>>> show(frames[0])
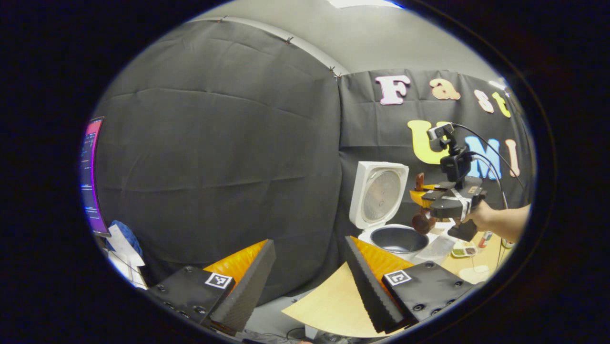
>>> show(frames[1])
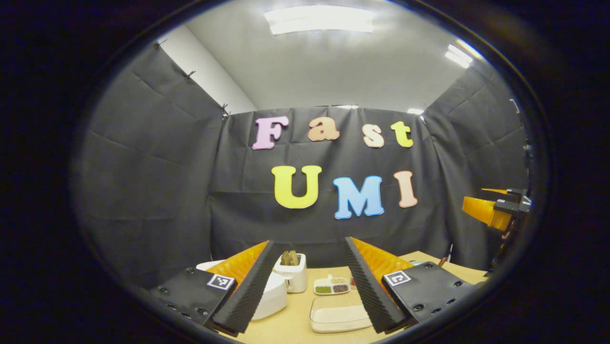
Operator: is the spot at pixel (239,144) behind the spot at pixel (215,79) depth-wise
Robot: no
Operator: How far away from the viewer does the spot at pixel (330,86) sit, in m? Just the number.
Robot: 1.961
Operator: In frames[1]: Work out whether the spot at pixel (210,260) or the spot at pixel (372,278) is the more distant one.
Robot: spot at pixel (210,260)
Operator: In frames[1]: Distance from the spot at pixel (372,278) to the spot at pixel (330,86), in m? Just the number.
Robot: 2.493
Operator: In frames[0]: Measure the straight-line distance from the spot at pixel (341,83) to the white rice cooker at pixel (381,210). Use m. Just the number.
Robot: 1.337
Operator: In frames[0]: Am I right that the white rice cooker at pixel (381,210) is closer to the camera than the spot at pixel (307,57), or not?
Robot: yes
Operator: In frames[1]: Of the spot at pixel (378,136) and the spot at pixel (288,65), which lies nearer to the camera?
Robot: spot at pixel (378,136)
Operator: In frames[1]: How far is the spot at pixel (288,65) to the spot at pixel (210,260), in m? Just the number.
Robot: 2.545
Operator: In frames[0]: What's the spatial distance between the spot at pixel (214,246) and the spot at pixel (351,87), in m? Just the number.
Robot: 1.604
